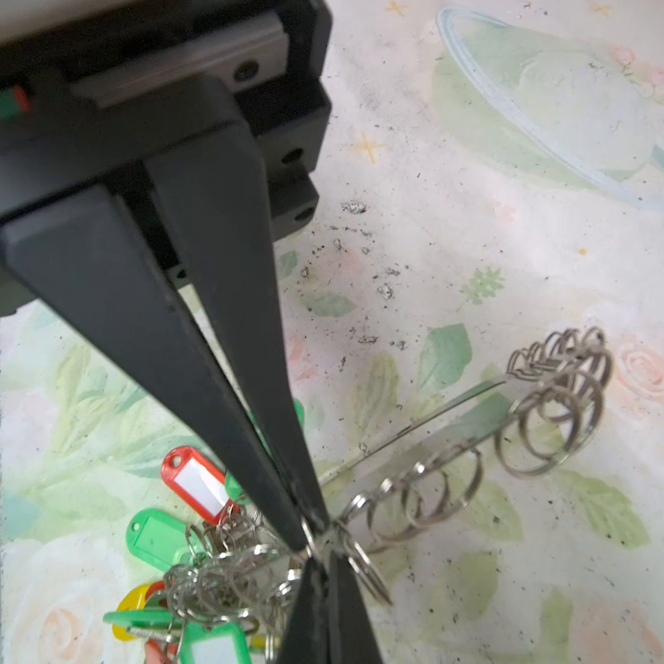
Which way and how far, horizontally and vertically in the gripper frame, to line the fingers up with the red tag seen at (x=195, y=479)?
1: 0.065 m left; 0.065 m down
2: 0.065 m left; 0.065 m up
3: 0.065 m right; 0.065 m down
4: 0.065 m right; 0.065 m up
1
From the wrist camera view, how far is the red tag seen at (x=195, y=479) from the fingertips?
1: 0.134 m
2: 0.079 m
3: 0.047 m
1
